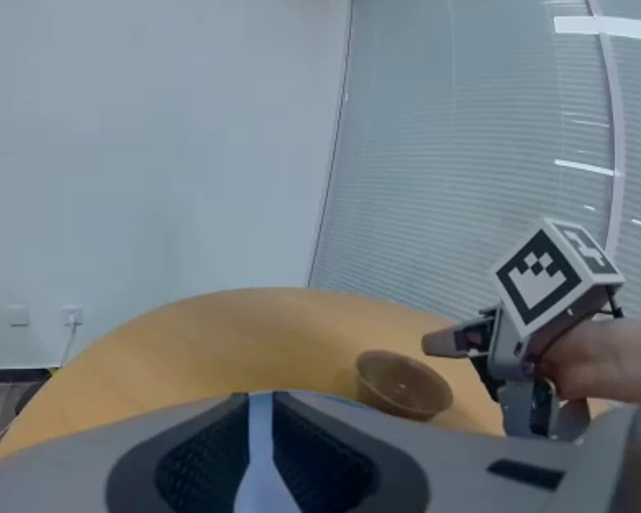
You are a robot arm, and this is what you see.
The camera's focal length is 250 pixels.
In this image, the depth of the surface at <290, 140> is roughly 1.13 metres.
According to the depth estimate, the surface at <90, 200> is 0.66 metres from the camera.
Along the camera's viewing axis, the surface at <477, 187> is 0.74 metres out.
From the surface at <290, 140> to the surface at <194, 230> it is 0.63 metres.
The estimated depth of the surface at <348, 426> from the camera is 0.07 metres.
